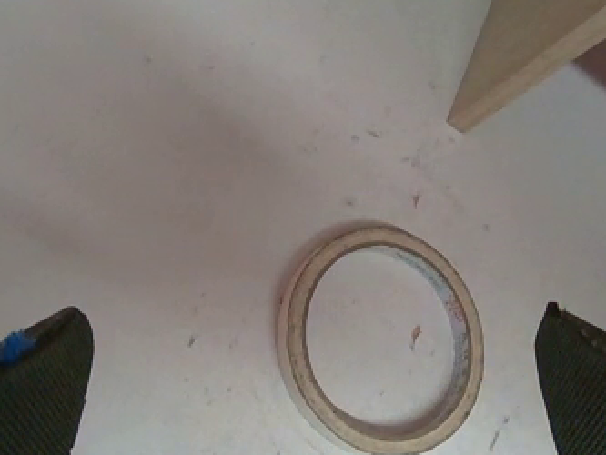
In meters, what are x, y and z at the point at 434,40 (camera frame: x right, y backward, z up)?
(0.066, -0.361, 0.094)

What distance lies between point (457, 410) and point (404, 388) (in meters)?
0.023

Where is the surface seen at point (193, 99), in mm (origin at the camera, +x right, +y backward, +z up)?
(-44, -291, 52)

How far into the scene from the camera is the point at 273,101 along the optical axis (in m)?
0.308

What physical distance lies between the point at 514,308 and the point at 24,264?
212 millimetres

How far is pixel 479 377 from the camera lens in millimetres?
298

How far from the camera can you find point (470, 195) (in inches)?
13.39

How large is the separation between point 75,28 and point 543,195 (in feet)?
0.766

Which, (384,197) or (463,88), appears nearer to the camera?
(384,197)

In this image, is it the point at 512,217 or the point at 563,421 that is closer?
the point at 563,421

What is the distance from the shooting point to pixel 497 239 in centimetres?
33.9

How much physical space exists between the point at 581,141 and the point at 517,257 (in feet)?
0.302

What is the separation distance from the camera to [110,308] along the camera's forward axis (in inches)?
9.88

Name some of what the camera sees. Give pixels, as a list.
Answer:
- tape ring (381, 339)

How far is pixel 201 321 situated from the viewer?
0.866 ft

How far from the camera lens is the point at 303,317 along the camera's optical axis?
275 millimetres

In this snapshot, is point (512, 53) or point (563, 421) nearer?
point (563, 421)

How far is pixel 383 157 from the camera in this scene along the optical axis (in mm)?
324
